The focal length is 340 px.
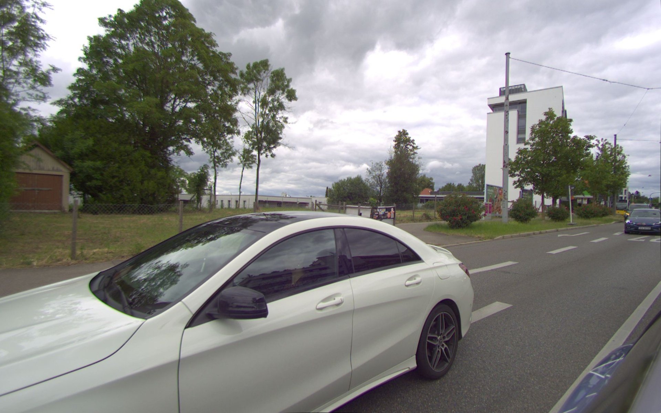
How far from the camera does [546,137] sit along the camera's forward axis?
1060 inches

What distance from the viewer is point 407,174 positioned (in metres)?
58.2

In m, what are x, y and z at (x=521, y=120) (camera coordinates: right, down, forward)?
(41.12, -16.72, 72.01)

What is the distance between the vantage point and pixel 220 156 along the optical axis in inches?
1502

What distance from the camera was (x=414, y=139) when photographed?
210ft

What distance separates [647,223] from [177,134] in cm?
3146

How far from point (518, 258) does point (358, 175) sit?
48.5 m

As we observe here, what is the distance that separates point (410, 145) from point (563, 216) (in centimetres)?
3553

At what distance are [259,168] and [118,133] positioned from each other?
43.9 ft

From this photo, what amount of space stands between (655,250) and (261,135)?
28.8 m

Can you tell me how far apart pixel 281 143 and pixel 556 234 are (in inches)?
894

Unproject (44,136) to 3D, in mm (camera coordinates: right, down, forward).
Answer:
(-16641, -3787, 20187)

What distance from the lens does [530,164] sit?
26.1 metres

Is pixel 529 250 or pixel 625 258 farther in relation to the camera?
pixel 529 250

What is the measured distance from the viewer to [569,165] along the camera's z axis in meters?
27.3

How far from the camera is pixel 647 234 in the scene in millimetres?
18028

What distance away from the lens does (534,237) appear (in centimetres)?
1605

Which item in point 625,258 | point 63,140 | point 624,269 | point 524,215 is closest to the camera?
point 624,269

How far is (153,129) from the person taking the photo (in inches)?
997

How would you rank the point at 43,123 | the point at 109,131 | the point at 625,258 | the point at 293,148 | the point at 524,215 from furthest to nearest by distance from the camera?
the point at 293,148 > the point at 524,215 > the point at 109,131 > the point at 43,123 > the point at 625,258

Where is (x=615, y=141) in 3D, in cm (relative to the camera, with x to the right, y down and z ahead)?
(3823, -771, 4523)

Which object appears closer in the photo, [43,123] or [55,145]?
[43,123]

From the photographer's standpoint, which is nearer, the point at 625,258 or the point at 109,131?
the point at 625,258
